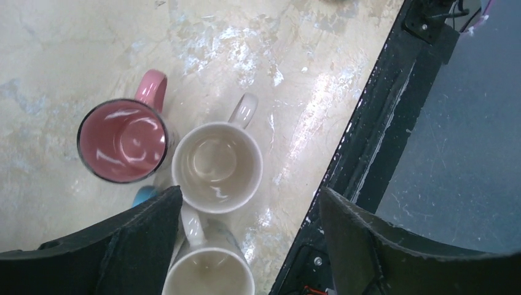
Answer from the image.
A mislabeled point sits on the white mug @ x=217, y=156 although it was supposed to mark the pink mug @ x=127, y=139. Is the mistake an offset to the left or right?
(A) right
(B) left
(A) right
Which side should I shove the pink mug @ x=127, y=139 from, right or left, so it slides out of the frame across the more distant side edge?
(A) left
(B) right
(A) left
